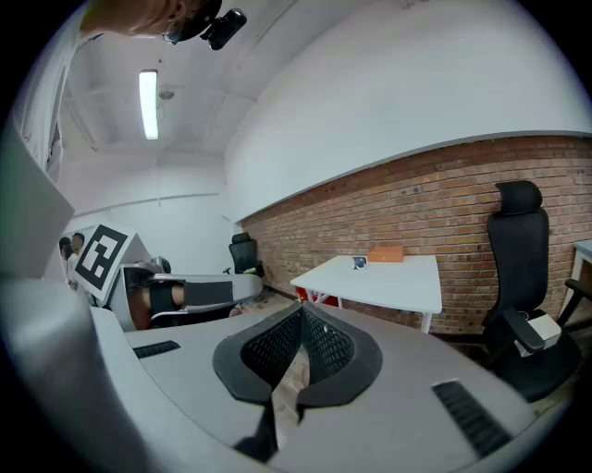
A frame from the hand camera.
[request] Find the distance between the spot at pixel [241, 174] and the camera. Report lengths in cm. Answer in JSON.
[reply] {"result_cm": 218}
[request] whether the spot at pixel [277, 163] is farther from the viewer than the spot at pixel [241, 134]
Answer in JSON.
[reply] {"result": false}
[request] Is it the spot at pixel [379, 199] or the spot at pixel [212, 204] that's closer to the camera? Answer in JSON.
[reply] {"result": "spot at pixel [379, 199]"}
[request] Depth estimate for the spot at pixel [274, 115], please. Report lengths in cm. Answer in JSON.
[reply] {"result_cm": 136}
